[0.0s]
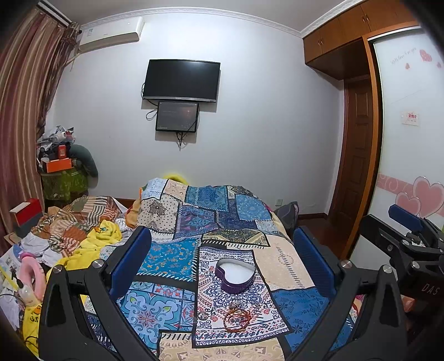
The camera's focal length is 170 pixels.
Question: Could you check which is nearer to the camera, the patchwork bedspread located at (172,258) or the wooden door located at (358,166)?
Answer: the patchwork bedspread

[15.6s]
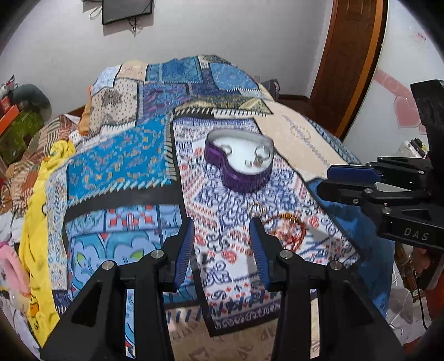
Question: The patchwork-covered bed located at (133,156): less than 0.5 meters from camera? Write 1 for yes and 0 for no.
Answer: 1

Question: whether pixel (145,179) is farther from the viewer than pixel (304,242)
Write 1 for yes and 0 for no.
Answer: 1

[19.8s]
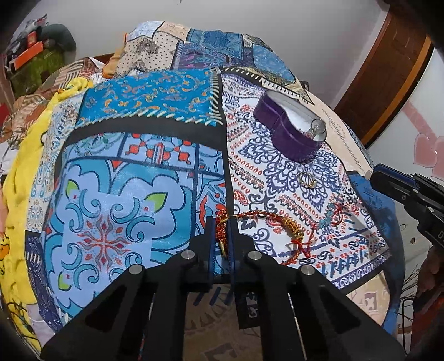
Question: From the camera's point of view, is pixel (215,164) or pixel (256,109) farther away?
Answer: pixel (256,109)

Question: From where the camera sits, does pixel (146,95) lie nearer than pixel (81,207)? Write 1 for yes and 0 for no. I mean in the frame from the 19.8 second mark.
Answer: 0

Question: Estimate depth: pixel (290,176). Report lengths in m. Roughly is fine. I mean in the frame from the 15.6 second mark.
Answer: 0.2 meters

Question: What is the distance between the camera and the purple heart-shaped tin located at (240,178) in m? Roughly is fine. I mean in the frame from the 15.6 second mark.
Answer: 0.2 meters

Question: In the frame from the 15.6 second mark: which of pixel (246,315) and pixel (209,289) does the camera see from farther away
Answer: pixel (209,289)

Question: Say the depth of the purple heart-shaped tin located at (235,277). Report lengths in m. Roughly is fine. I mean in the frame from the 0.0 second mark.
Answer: 0.4 meters

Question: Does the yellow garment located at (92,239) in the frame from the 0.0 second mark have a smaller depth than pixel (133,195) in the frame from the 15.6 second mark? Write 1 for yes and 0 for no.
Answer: 0

